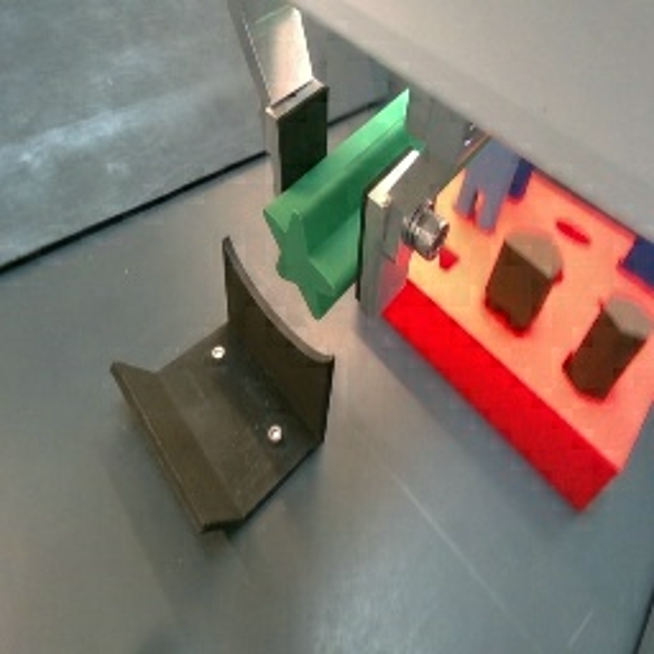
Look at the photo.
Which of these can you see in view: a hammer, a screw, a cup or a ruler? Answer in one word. Screw
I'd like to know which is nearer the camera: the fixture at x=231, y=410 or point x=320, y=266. point x=320, y=266
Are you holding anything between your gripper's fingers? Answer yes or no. Yes
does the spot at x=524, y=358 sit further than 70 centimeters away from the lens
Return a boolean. false
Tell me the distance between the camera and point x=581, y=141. 6.1 centimeters
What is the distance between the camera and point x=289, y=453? 29.2 centimeters
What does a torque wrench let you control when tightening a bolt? How tightly it's turned
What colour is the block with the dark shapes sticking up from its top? Red
